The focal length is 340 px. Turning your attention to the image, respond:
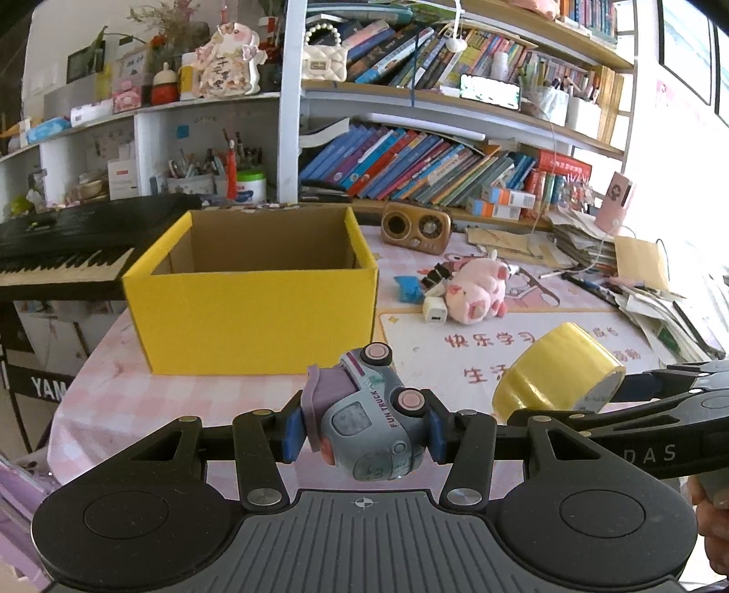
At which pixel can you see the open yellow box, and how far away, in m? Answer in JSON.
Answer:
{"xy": [255, 315], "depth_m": 0.292}

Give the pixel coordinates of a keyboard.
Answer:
(69, 247)

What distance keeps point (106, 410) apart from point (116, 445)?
0.118ft

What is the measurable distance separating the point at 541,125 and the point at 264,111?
75.3cm

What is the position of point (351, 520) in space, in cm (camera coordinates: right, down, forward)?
(-0.3, 3.7, 5.4)

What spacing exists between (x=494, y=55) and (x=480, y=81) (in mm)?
104

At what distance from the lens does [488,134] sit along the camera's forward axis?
82.7 cm

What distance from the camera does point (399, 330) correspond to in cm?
42.3

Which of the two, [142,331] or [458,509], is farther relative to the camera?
[142,331]

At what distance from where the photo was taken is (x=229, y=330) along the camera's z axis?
29.6 cm

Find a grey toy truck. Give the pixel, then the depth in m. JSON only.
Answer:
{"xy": [369, 420], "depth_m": 0.114}

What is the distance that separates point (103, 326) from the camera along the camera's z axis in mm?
903

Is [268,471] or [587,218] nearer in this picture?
[268,471]

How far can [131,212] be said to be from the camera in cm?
61.2

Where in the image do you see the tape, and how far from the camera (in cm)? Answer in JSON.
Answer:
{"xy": [558, 379], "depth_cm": 15.4}

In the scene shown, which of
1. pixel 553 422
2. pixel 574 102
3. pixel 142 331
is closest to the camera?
pixel 553 422

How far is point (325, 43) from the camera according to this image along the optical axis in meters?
0.567

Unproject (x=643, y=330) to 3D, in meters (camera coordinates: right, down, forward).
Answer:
(0.493, 0.027, 0.456)

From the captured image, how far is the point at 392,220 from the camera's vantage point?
25.32 inches

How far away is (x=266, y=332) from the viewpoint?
0.997 feet

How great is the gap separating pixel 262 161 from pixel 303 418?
93.5cm
